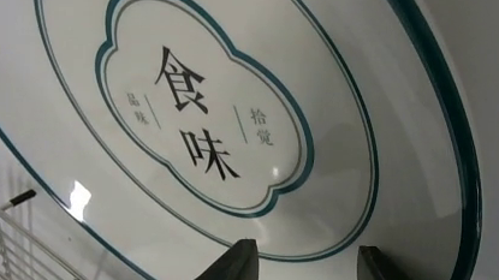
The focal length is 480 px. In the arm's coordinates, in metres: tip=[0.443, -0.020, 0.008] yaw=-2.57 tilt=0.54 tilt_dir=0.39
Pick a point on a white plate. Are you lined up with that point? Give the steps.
White plate: at (207, 94)
Going straight down, the gripper lands at: (326, 223)
Gap right in the image ≈ -0.041 m
Gap up in the image ≈ 0.038 m
Image right, in the arm's axes = (cos(yaw), sin(yaw)) = (cos(-2.57), sin(-2.57)) = (-0.841, -0.541)
Image up, in the arm's axes = (-sin(yaw), cos(yaw)) = (0.541, -0.841)
Move = gap right * image right + gap up * image up = -0.041 * (-0.841, -0.541) + 0.038 * (0.541, -0.841) = (0.055, -0.010) m
Goal = tip + move = (0.443, -0.020) + (0.055, -0.010) = (0.498, -0.030) m
Distance to move = sqrt(0.055^2 + (-0.010)^2) = 0.056 m
Lined up (within 0.02 m)? 0.056 >= 0.02, so no
